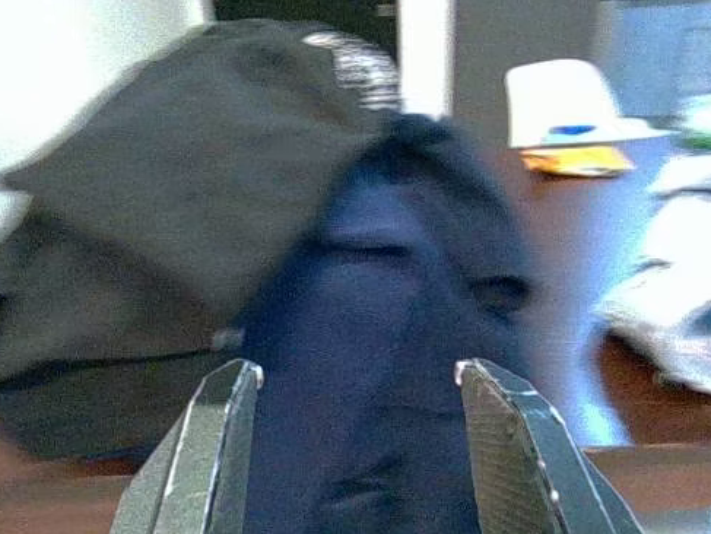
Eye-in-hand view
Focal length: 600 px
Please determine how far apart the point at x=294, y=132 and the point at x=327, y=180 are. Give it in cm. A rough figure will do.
4

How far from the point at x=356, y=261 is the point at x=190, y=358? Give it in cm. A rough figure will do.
9

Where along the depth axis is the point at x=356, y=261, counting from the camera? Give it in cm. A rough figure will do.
30

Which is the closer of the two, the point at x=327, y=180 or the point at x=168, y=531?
point at x=168, y=531

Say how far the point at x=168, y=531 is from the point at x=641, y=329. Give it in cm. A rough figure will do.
38

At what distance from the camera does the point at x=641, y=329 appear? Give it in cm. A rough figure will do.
39

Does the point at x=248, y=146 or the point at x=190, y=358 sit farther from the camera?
point at x=248, y=146

